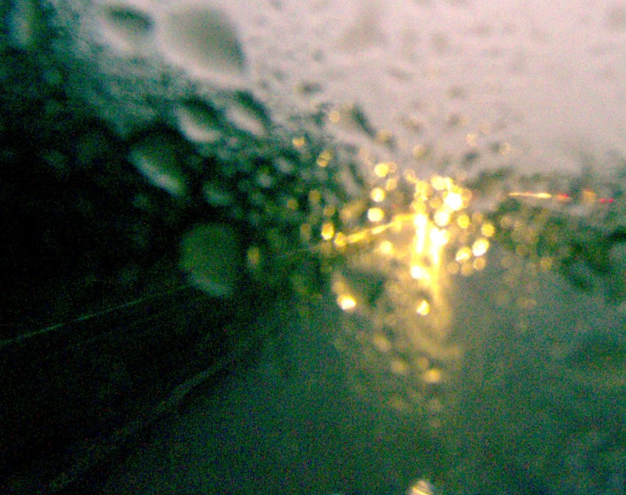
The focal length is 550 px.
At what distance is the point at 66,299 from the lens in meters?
12.4

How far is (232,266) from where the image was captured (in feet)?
62.4

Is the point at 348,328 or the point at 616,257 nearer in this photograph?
the point at 348,328

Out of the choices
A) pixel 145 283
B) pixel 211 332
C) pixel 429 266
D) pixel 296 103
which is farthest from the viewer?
pixel 296 103

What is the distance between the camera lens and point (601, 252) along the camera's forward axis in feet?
61.9

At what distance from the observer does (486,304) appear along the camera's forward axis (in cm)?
995

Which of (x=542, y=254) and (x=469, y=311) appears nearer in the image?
(x=469, y=311)

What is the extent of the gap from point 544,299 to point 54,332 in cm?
837

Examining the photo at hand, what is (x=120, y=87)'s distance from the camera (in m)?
21.3

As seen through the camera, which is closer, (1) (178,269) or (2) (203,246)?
(1) (178,269)

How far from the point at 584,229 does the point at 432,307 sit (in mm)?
21269

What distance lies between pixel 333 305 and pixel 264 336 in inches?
95.4

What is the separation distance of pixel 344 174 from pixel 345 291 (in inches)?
2258

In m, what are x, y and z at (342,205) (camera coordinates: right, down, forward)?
(4.17, -5.61, 72.71)

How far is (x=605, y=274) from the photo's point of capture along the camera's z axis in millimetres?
13026

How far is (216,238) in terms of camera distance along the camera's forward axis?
23124 millimetres

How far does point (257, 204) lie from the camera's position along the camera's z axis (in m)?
29.5

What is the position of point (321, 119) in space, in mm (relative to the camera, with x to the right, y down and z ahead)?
(1269, -14485, 62201)

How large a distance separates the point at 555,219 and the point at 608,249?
1831cm

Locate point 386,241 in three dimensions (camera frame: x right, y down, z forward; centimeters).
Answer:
(420, -36, 3019)

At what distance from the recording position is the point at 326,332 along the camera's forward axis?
8033 mm

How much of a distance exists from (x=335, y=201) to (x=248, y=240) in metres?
41.6

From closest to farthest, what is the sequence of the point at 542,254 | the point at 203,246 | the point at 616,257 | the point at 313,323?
the point at 313,323, the point at 616,257, the point at 542,254, the point at 203,246
